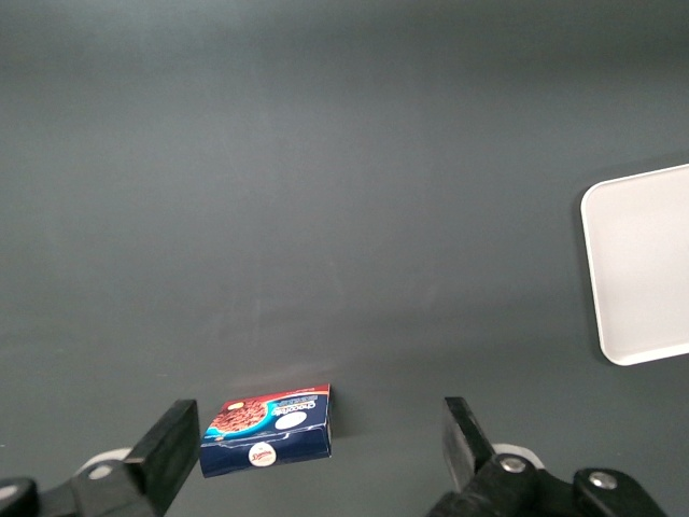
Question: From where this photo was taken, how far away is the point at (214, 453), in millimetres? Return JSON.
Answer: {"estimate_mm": 422}

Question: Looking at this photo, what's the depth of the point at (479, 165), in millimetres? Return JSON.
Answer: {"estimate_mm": 509}

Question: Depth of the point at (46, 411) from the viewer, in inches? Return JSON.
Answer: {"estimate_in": 21.3}

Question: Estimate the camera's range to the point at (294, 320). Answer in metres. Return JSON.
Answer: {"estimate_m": 0.534}

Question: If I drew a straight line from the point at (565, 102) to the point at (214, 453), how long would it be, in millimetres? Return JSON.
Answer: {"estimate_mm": 562}

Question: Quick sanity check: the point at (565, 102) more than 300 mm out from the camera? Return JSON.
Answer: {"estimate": true}

